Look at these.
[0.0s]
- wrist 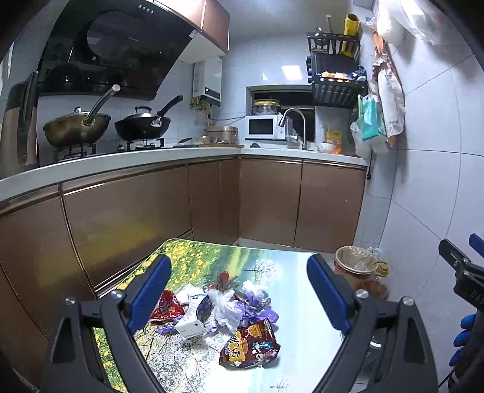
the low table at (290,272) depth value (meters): 0.520
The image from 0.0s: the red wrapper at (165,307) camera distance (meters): 0.341
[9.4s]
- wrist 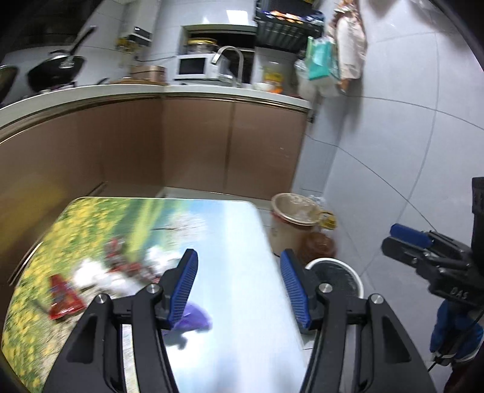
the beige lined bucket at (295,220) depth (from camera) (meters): 0.804
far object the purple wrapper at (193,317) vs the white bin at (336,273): white bin
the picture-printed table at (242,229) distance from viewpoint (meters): 0.426
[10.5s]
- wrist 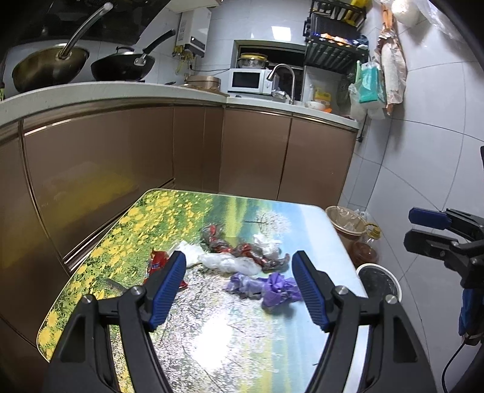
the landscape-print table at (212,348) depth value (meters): 0.194
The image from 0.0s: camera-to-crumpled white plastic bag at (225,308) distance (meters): 0.326
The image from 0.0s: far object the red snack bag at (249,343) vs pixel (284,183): pixel (284,183)
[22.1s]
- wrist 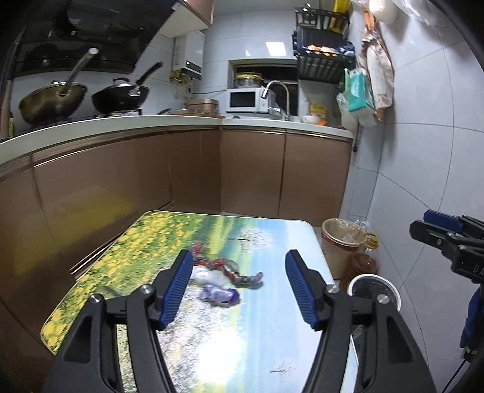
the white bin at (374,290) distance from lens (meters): 0.568
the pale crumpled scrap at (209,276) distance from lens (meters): 0.340
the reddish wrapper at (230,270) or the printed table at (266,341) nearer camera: printed table
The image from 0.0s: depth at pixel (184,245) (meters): 0.664
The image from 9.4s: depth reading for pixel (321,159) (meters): 0.947
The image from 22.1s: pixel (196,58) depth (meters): 1.347
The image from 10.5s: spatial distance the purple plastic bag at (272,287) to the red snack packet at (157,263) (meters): 0.176
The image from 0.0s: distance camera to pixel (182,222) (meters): 0.824
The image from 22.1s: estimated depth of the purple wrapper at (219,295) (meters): 0.299
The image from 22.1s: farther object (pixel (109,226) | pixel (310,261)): pixel (109,226)
